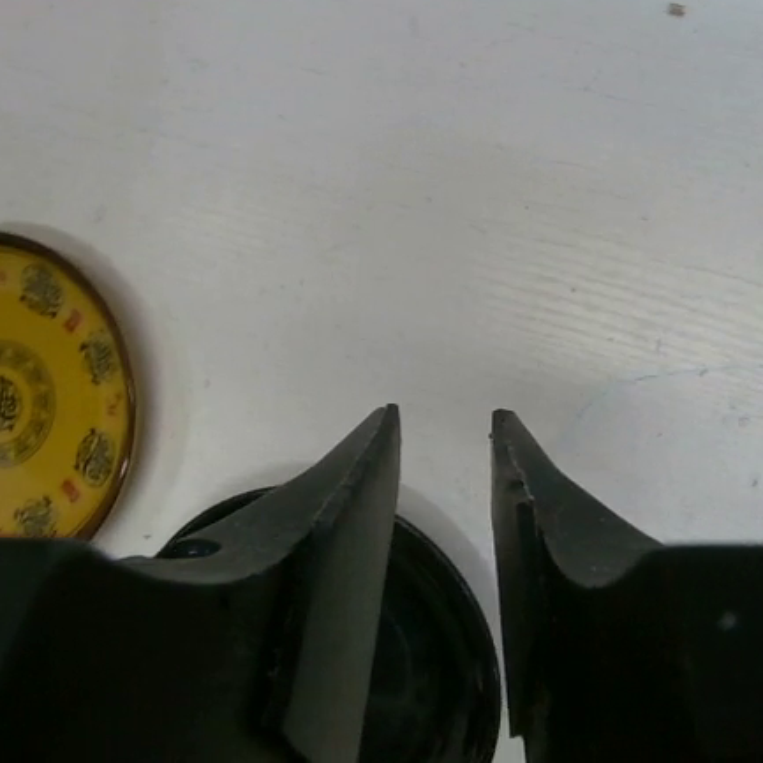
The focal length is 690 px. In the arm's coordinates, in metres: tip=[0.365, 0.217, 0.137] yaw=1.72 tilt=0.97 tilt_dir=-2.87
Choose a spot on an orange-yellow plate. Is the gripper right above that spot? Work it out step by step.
Orange-yellow plate: pixel (20, 374)
Going straight down, the gripper lands at: (507, 417)
Error right in the image ≈ -0.211 m
Error up in the image ≈ 0.015 m
Image right, in the arm's axes = (cos(yaw), sin(yaw)) = (cos(1.72), sin(1.72)) = (-0.149, 0.989)
Image up, in the arm's axes = (-sin(yaw), cos(yaw)) = (-0.989, -0.149)
Move = error right · image right + error up · image up = -0.211 · (-0.149, 0.989) + 0.015 · (-0.989, -0.149) = (0.017, -0.211) m
New position = tip + move = (0.365, 0.217) + (0.017, -0.211) = (0.382, 0.006) m
Distance to move = √(0.017² + (-0.211)²) = 0.212 m
Lined up (within 0.02 m)? 0.212 ≥ 0.02, so no
